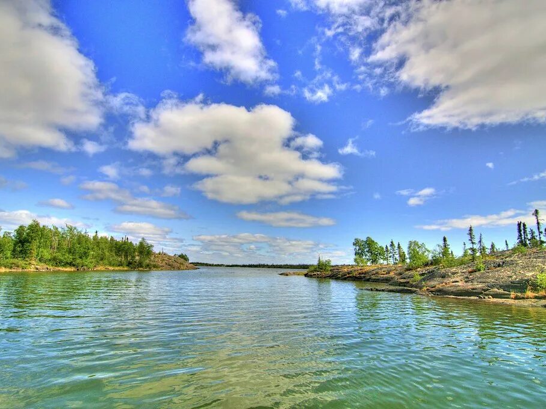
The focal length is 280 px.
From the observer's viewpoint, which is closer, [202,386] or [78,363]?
[202,386]

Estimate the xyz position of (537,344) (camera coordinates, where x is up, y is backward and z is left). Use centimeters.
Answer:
(-881, -1745, -1652)

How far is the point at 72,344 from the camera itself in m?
15.5

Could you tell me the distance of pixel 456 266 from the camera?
67835 millimetres

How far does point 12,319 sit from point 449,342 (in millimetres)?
32578

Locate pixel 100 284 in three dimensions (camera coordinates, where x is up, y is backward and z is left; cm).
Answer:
(-1789, -6033, 3810)

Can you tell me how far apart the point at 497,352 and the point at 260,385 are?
46.6 ft

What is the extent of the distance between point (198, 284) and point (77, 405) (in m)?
68.5

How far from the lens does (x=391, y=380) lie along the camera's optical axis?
37.6 feet

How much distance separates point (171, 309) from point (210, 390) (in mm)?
22813

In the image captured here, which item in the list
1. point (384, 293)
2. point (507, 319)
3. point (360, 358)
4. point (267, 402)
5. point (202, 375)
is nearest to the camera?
point (267, 402)

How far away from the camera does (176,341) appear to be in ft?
56.4

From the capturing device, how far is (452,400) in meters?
9.63

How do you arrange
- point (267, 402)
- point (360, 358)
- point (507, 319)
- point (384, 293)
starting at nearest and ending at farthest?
point (267, 402) < point (360, 358) < point (507, 319) < point (384, 293)

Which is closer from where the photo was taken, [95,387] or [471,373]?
[95,387]

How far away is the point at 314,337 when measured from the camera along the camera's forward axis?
19.2m

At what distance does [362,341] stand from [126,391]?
14.0 metres

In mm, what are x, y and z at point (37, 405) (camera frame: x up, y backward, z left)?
(-6300, -8478, 7349)

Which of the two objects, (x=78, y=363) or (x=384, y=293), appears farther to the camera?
(x=384, y=293)

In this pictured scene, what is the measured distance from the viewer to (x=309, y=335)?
1968 cm

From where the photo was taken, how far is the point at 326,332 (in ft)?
68.8

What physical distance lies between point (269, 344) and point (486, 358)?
11.6m

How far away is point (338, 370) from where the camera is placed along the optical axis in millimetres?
12686
